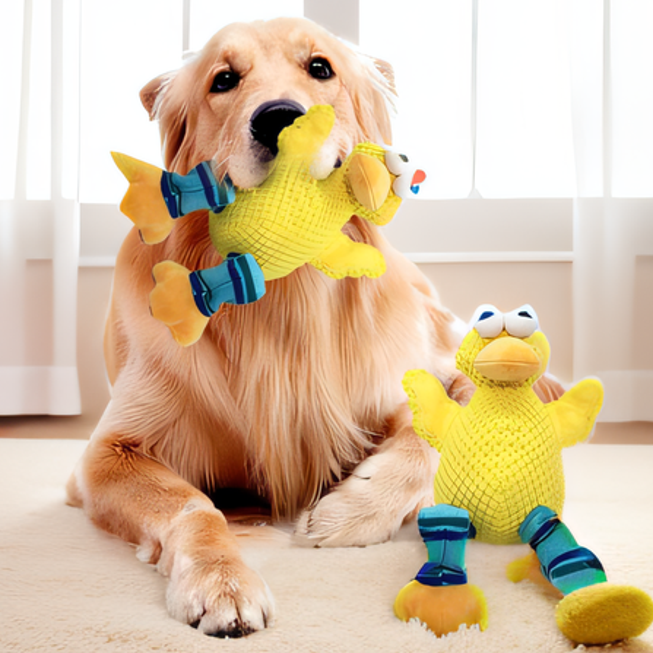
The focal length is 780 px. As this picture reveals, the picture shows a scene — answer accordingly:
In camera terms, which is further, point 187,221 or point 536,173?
point 536,173

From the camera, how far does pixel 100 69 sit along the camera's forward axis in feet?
8.03

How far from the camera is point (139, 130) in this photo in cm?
248

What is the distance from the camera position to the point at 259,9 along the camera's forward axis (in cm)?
244

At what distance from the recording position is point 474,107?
7.90ft

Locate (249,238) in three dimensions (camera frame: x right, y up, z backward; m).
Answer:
(-0.08, 0.09, -0.84)

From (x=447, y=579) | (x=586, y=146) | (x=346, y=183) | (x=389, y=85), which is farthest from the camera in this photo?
(x=586, y=146)

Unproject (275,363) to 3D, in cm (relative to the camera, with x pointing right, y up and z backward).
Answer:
(-6, -5, -97)

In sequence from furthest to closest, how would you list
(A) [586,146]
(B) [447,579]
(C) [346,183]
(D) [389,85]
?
(A) [586,146] → (D) [389,85] → (C) [346,183] → (B) [447,579]

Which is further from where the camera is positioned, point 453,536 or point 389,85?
point 389,85

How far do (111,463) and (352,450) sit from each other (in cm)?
31

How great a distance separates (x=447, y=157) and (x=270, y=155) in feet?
5.51

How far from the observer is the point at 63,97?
7.58ft

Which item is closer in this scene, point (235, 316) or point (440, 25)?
point (235, 316)

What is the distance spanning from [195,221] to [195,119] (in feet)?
0.44

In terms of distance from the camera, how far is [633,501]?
4.10 feet

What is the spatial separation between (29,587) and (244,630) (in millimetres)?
256

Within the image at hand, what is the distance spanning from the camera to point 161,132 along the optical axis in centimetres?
107

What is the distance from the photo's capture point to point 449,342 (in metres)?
1.25

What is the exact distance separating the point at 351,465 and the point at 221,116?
18.8 inches

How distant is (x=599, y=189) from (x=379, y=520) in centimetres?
155

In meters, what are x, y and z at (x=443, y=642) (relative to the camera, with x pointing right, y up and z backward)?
(0.09, -0.25, -0.63)

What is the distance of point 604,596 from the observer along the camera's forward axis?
1.99 ft
